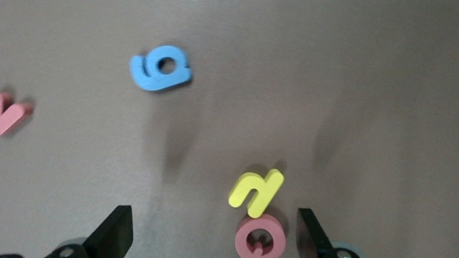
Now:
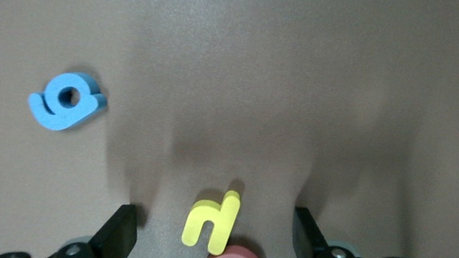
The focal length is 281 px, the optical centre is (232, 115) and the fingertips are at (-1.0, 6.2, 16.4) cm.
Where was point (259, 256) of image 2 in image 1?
[284, 225]
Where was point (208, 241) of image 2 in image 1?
[250, 206]
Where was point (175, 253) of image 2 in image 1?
[217, 212]
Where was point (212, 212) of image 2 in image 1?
[259, 183]
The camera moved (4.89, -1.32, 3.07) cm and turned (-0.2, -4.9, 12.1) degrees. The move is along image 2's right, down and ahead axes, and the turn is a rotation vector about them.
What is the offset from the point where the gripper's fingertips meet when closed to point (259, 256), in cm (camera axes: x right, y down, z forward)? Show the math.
In image 1: (284, 225)
Lens distortion: small
Corrected for the turn = (284, 225) rotated by (0.2, 4.9, -12.1) degrees = (332, 210)
Disparity in x = 332 − 259 = 73 px
Pixels from centre = 332 − 232 = 100 px
Depth = (focal length × move right − pixels from centre × move ahead) ÷ disparity = (281 × 4.89 − 100 × 3.07) ÷ 73 = (1374.09 − 307) ÷ 73 = 1067.09 ÷ 73 = 14.6 cm
Right of the camera = (x − centre x) × depth ÷ focal length = (259 − 232) × 14.6 ÷ 281 = 1.4 cm
Down from the camera = (y − centre y) × depth ÷ focal length = (256 − 115) × 14.6 ÷ 281 = 7.3 cm
Offset = (right, down, depth) − fingertips = (1.4, 7.3, 14.6) − (-1.0, 6.2, 16.4) = (2.4, 1.1, -1.8) cm
Between the fingers? maybe
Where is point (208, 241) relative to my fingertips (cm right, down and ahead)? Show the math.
In image 1: (250, 206)
Lens distortion: small
Corrected for the turn = (250, 206) rotated by (0.2, 4.9, -12.1) degrees = (293, 198)
Disparity in x = 293 − 208 = 85 px
Pixels from centre = 293 − 232 = 61 px
Depth = (focal length × move right − pixels from centre × move ahead) ÷ disparity = (281 × 4.89 − 61 × 3.07) ÷ 85 = (1374.09 − 187.27) ÷ 85 = 1186.82 ÷ 85 = 14.0 cm
Right of the camera = (x − centre x) × depth ÷ focal length = (208 − 232) × 14.0 ÷ 281 = -1.2 cm
Down from the camera = (y − centre y) × depth ÷ focal length = (241 − 115) × 14.0 ÷ 281 = 6.3 cm
Offset = (right, down, depth) − fingertips = (-1.2, 6.3, 14.0) − (-1.0, 6.2, 16.4) = (-0.2, 0.1, -2.4) cm
Between the fingers? maybe
